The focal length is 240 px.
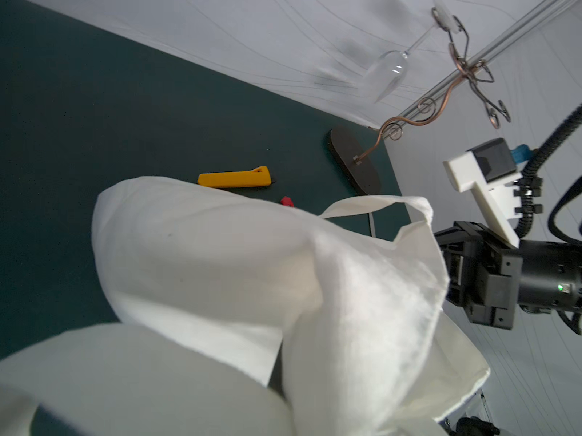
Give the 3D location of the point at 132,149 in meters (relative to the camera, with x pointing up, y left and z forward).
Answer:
(0.099, 0.242, 0.381)

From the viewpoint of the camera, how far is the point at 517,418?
1.916 ft

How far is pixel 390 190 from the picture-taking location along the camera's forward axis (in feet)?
2.472

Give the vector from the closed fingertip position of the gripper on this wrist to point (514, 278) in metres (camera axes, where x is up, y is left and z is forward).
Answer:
(0.002, -0.181, 0.099)

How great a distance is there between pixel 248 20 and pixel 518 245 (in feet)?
1.675

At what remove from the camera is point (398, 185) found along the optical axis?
31.04 inches

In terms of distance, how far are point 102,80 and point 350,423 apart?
518 mm

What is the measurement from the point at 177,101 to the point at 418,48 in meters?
0.571

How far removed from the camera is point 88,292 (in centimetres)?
30.0

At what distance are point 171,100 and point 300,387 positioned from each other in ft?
1.630

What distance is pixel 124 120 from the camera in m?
0.390

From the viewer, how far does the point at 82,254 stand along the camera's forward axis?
1.014ft

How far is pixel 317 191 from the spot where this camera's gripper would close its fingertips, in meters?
0.488

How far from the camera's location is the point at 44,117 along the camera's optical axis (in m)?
0.335

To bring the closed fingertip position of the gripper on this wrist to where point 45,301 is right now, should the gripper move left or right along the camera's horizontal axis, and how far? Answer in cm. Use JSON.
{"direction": "left", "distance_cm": 27.2}

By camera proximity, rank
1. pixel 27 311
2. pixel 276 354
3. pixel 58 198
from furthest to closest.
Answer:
pixel 58 198
pixel 27 311
pixel 276 354

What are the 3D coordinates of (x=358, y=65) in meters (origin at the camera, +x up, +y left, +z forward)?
(0.351, -0.166, 0.587)

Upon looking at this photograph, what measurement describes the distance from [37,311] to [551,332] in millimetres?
922

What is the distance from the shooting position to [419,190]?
772mm

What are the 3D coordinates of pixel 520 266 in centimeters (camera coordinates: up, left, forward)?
(-3.8, -18.9, 19.3)

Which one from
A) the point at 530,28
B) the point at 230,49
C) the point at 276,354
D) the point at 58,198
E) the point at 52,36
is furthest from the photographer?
the point at 530,28

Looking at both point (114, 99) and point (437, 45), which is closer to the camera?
point (114, 99)

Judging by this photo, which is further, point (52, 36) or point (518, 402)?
point (518, 402)

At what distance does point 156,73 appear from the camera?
17.58 inches

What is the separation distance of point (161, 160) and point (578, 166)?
844 mm

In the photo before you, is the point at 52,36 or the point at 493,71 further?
the point at 493,71

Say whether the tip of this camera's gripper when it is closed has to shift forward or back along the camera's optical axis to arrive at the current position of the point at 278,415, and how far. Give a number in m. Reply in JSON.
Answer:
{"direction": "back", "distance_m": 0.036}
